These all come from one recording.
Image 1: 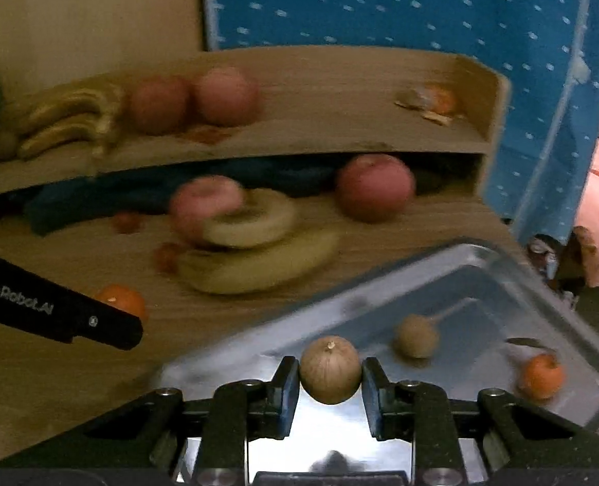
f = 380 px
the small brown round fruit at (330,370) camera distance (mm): 133
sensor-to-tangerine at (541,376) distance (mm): 196
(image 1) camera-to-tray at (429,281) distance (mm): 292
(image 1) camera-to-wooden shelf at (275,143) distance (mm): 348
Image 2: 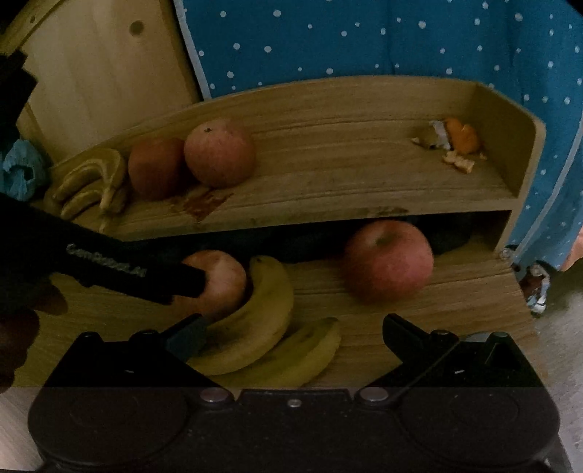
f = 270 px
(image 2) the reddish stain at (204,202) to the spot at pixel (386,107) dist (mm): 195
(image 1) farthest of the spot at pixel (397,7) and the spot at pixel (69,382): spot at pixel (397,7)
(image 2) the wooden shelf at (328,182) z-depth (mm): 220
